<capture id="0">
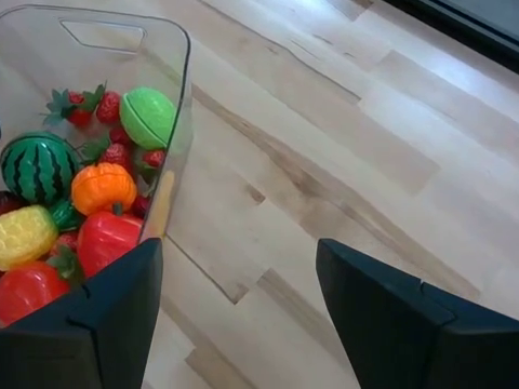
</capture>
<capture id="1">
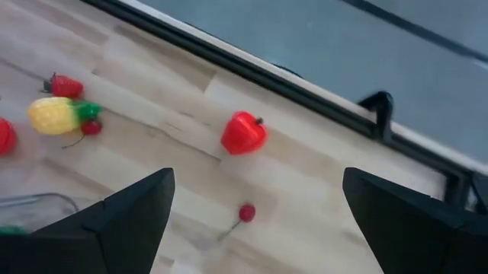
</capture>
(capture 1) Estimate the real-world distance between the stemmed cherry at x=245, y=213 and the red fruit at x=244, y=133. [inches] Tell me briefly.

The estimated distance from the red fruit at x=244, y=133 to the stemmed cherry at x=245, y=213 is 4.2in.

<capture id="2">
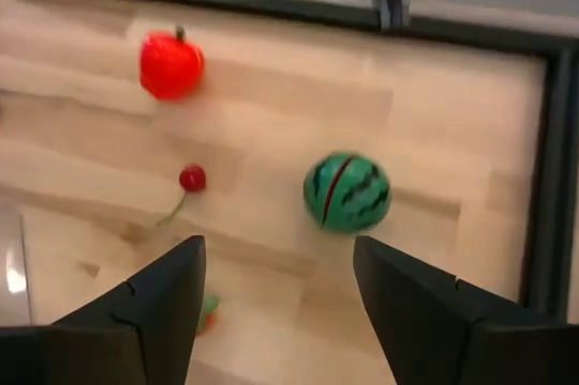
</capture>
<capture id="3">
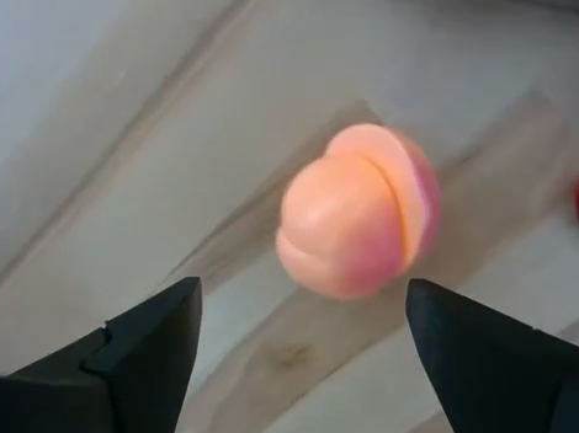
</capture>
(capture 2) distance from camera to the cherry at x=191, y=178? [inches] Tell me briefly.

The cherry at x=191, y=178 has a depth from the camera of 11.7in.

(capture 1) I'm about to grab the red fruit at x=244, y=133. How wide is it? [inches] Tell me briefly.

To fit around the red fruit at x=244, y=133, the fingers should spread 2.2in.

